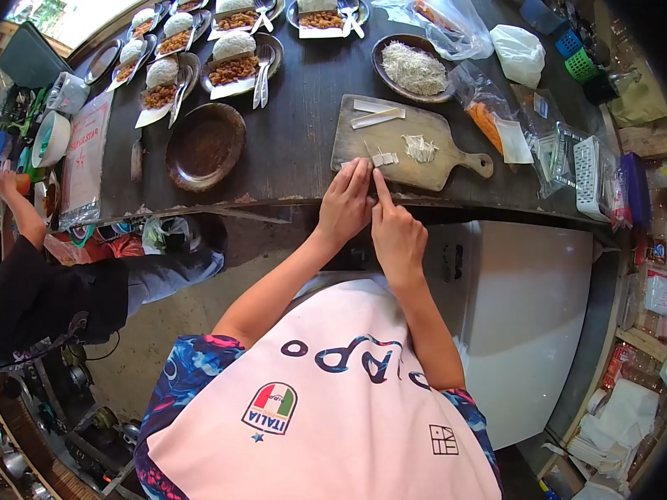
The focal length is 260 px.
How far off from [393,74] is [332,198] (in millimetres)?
290

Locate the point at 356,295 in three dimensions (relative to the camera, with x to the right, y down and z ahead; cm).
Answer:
(3.9, 7.5, 41.9)

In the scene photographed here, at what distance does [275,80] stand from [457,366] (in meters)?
0.64

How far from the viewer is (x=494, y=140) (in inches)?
16.76

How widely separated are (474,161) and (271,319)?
481 mm

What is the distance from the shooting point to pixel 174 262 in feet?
3.43

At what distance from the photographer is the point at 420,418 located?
21.3 centimetres

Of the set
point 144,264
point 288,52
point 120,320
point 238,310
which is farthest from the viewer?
point 144,264

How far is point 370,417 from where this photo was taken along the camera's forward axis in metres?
0.20

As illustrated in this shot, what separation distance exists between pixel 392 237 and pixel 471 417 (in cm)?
30.1

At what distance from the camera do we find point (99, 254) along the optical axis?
1.20 meters

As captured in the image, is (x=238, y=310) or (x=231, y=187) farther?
(x=231, y=187)

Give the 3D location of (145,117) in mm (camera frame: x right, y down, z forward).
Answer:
(-435, -325, 425)

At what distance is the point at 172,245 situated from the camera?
1113mm

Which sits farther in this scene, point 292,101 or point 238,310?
point 292,101

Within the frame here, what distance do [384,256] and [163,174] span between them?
1.573 feet

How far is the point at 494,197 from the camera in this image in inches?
17.65

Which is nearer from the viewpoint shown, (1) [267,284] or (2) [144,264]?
(1) [267,284]

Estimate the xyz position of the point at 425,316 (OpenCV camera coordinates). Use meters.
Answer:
(0.142, 0.100, 0.368)

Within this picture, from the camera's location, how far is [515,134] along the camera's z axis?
42.1 cm

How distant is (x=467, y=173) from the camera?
1.455 ft

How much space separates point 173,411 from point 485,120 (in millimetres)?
678

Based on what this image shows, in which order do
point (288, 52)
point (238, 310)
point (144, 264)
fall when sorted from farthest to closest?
point (144, 264), point (288, 52), point (238, 310)
